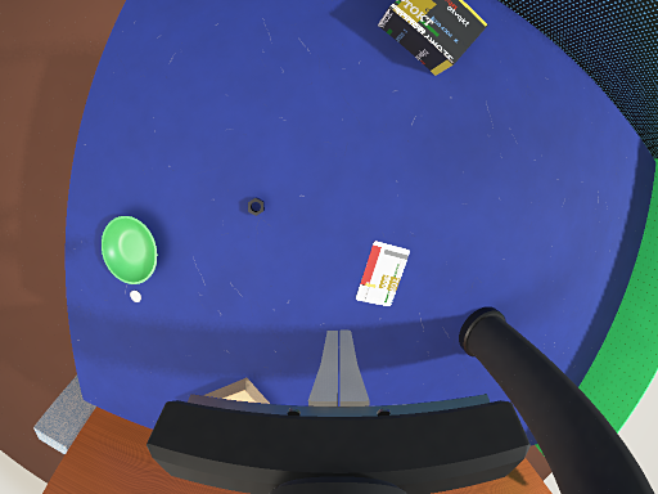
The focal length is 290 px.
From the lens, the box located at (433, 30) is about 11 inches away.
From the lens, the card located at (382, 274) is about 16 inches away.
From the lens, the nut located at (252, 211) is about 14 inches away.
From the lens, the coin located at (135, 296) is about 14 inches away.
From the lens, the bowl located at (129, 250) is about 13 inches away.
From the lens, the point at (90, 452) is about 14 inches away.
